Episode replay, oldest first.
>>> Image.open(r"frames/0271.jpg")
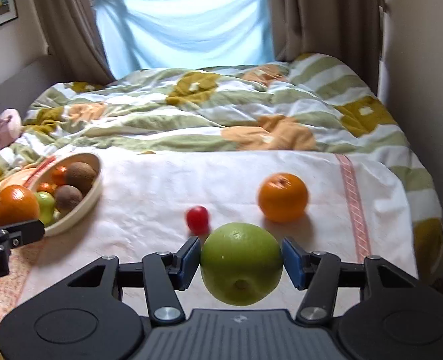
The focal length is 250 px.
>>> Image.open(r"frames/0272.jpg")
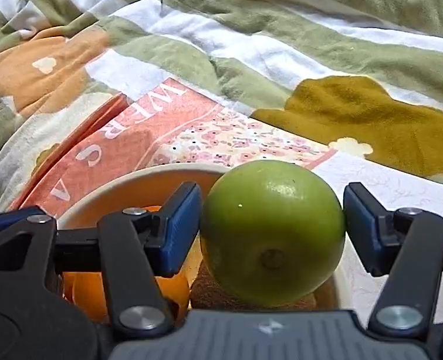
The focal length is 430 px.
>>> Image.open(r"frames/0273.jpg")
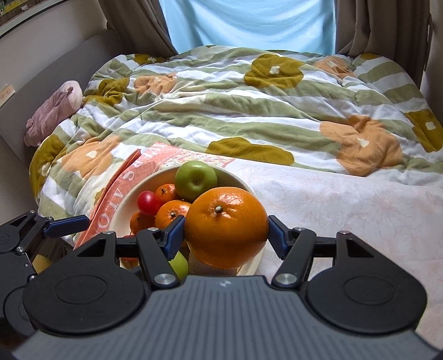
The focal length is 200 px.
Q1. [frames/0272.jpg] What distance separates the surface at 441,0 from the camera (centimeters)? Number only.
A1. 55.2

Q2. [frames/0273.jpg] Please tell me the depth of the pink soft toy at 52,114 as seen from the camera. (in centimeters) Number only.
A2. 72.0

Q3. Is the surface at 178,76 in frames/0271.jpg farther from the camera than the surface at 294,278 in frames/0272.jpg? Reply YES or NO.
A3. YES

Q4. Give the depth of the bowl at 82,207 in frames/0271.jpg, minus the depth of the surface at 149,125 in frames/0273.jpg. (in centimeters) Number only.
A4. -45.5

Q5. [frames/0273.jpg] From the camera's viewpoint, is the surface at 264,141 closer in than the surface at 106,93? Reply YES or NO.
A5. YES

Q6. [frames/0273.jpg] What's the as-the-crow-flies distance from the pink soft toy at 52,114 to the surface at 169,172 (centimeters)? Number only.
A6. 92.1

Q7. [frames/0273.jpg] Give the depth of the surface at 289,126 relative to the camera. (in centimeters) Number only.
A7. 58.8

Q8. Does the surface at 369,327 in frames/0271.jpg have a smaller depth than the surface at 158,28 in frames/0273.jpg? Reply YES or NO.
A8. YES

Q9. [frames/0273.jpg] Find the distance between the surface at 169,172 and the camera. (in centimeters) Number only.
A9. 28.6

